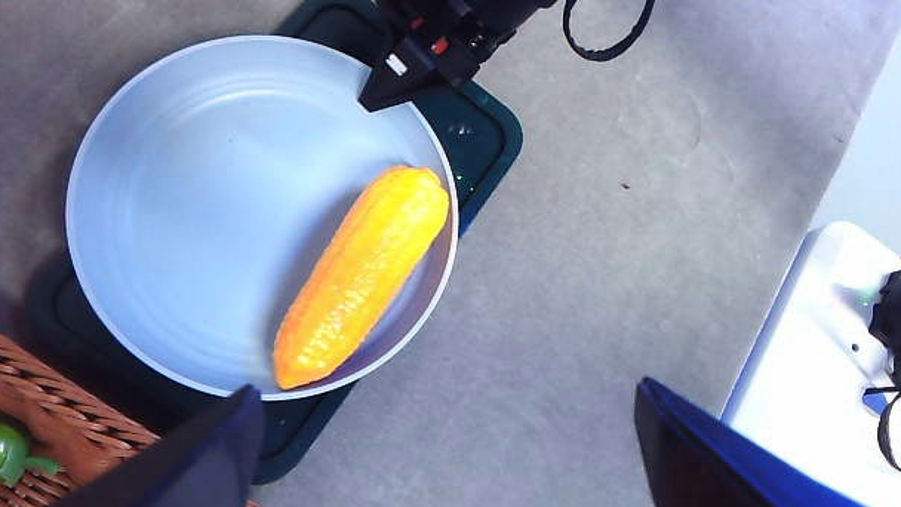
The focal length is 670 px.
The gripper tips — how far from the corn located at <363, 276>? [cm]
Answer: 22.7 centimetres.
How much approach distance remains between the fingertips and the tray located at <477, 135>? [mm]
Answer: 323 millimetres.
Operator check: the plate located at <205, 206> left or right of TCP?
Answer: Left.
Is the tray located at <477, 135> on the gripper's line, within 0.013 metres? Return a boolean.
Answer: False
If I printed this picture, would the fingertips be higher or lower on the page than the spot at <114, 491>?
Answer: Higher.
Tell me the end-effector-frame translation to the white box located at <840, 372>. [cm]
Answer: Right 25.9 centimetres, down 17.2 centimetres and forward 28.7 centimetres.
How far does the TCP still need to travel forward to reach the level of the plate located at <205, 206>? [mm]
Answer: 256 millimetres.
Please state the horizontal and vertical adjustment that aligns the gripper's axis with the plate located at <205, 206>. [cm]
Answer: Left 13.9 centimetres and down 4.5 centimetres.
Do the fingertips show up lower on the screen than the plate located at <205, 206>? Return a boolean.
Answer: True.
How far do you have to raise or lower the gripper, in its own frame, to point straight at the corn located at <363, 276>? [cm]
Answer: Down 6.9 centimetres.
